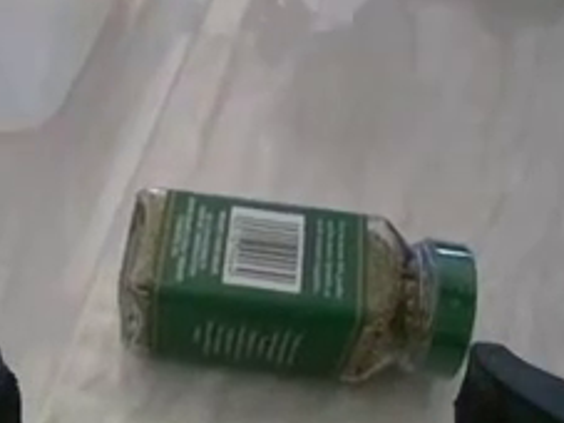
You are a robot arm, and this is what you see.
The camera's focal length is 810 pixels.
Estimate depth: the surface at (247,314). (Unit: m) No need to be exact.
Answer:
~0.24 metres
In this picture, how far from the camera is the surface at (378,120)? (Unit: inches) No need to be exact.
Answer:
~14 inches
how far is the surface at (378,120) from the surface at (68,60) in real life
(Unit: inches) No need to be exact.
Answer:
~5 inches
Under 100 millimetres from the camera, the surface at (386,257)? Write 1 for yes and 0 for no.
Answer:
0
